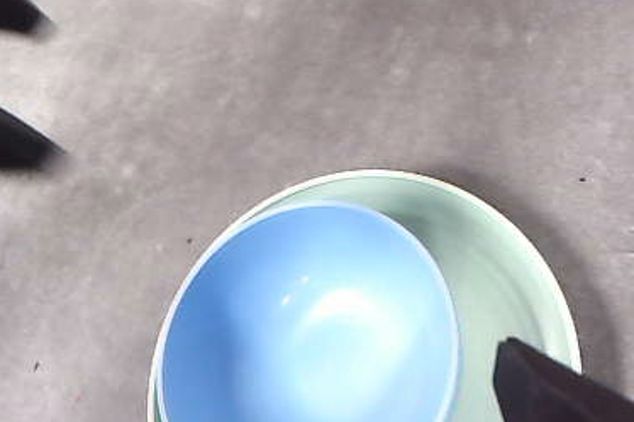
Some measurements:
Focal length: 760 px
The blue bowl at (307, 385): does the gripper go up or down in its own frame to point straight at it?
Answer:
down
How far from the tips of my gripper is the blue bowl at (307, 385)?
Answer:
258 millimetres
